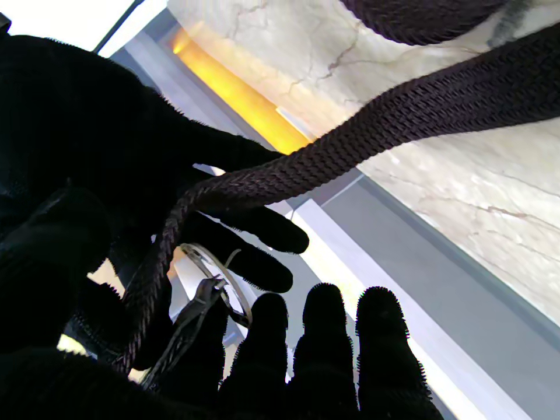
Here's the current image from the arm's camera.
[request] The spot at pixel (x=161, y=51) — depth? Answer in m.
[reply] Close to 0.886 m.
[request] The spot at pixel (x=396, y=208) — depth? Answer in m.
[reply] Close to 0.461 m.
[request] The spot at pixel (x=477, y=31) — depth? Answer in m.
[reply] Close to 0.156 m.
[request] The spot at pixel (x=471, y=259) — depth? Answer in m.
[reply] Close to 0.400 m.
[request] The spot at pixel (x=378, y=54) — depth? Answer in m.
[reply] Close to 0.231 m.
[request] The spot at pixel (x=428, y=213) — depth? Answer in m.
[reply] Close to 0.407 m.
